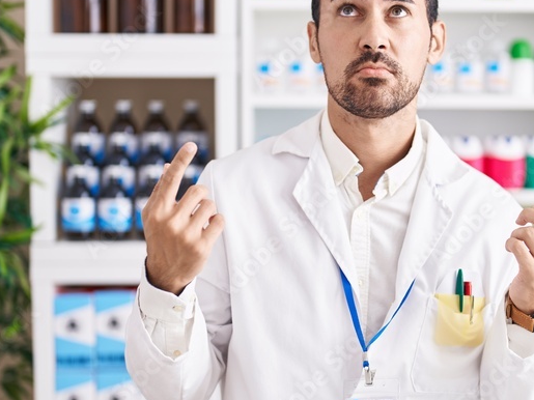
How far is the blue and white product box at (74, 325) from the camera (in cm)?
273.8
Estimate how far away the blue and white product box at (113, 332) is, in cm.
274.2
